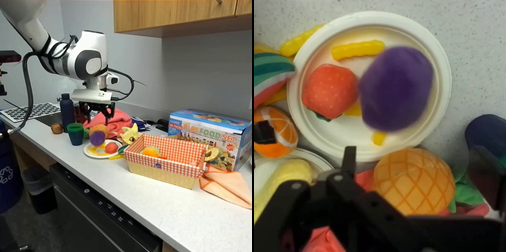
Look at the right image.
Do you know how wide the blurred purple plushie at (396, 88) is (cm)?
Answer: 7.7 cm
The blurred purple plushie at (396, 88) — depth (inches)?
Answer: 9.8 in
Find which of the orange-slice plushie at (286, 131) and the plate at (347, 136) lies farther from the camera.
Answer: the plate
